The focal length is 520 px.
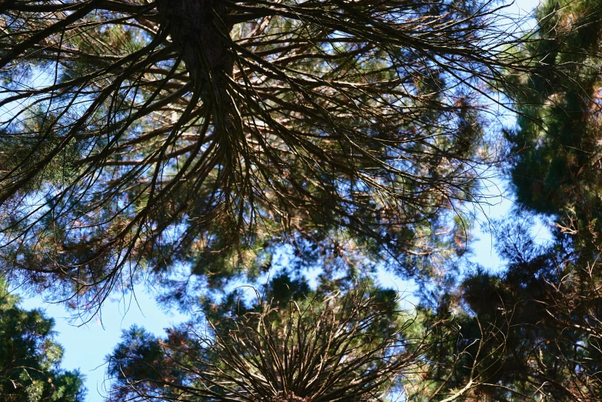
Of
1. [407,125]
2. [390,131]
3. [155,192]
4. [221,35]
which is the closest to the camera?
[221,35]

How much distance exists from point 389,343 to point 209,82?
166 centimetres

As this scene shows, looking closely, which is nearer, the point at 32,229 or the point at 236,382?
the point at 236,382

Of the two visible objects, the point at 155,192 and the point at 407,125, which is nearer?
the point at 407,125

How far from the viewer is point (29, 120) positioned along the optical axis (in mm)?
3764

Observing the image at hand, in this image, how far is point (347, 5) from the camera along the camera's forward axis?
7.53 ft

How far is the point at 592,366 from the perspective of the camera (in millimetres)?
4188

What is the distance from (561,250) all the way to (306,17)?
11.8 ft

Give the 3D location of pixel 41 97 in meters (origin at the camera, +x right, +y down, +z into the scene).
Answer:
(-1.61, -0.64, 3.24)

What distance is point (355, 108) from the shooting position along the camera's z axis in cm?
304

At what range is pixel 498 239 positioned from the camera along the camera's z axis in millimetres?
5062

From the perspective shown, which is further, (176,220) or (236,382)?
(176,220)

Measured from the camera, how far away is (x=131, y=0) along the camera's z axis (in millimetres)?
3633

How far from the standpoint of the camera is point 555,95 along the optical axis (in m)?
4.80

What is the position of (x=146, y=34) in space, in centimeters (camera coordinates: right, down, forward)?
(-143, -154, 484)

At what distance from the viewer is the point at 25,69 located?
3566mm

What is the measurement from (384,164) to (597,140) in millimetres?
2561

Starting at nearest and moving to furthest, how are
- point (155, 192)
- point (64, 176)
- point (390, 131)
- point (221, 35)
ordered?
point (221, 35)
point (64, 176)
point (390, 131)
point (155, 192)

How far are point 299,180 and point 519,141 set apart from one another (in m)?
2.31

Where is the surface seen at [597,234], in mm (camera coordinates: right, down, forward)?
(2456, 277, 4332)

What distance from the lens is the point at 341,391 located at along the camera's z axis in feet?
7.82

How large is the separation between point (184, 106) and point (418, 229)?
261cm

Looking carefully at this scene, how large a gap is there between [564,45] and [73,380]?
252 inches
